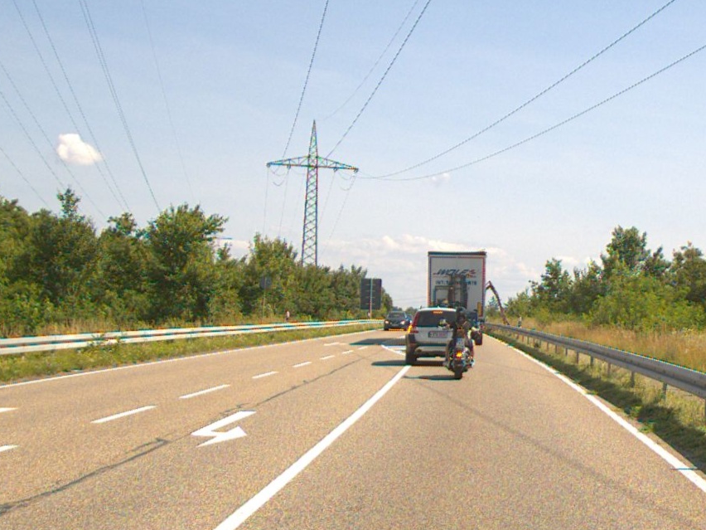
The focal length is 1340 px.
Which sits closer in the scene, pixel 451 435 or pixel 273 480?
pixel 273 480

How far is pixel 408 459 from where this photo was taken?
13.6m

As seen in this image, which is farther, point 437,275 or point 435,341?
point 437,275

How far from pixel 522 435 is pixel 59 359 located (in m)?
17.1

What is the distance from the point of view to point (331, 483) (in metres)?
11.8

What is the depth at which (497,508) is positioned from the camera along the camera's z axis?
10336 millimetres

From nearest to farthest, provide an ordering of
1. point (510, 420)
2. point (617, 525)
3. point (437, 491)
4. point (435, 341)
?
point (617, 525), point (437, 491), point (510, 420), point (435, 341)

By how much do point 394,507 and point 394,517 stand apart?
64cm

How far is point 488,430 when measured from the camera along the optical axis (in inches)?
665

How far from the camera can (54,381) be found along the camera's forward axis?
27.6 m

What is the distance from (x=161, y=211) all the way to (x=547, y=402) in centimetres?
4644

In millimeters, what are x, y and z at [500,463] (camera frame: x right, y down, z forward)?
(1465, 1881, 13220)

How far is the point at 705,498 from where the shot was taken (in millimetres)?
10821

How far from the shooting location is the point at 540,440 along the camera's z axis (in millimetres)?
15772

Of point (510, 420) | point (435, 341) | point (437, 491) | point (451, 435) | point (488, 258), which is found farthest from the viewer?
point (488, 258)

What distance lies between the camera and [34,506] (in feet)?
34.0

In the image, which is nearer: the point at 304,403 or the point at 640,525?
the point at 640,525

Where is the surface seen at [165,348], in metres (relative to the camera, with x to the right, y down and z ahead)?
(-5.49, 2.36, 40.13)

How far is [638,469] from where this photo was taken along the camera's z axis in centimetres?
1284

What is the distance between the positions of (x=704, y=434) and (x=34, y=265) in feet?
136

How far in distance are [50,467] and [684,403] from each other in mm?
11965

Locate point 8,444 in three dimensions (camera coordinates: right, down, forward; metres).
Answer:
(-3.74, 1.87, 15.05)

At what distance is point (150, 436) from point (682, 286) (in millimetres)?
57950
